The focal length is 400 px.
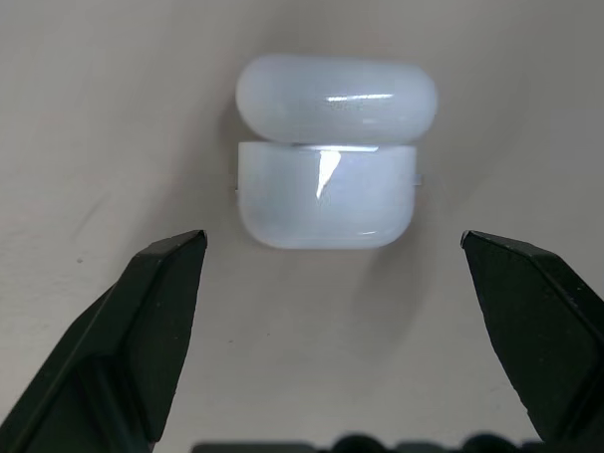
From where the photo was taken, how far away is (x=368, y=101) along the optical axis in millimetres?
84

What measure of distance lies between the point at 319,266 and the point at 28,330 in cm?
8.5

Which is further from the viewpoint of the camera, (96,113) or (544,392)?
(96,113)

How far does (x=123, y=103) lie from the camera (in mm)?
104

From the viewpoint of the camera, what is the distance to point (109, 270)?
0.109 metres

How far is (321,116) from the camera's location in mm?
84

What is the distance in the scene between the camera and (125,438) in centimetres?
6.4

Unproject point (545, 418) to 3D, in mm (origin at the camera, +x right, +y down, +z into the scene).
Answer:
(44, 35, 70)

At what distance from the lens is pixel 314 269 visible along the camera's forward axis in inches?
4.44

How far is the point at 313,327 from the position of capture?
0.114 meters

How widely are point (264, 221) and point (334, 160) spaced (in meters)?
0.021

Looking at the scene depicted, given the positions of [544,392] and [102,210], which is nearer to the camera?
[544,392]

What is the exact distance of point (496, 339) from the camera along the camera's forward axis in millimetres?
85

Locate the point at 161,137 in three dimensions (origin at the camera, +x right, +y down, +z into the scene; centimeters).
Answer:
(-3.8, -2.4, 10.5)

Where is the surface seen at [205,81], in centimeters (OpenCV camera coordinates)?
(-2.6, -3.9, 10.4)

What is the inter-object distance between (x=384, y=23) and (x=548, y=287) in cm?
7.8

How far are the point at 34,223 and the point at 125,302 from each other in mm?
62

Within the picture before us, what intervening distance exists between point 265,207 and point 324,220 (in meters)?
0.014

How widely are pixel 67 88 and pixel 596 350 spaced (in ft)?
0.423

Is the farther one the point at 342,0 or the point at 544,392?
the point at 342,0

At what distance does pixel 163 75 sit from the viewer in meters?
0.103
